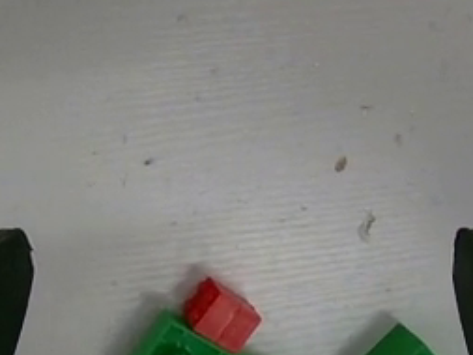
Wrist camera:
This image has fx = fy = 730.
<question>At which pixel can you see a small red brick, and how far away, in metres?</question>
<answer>[221, 311], 0.251 m</answer>
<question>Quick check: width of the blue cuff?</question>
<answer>I don't see a blue cuff.</answer>
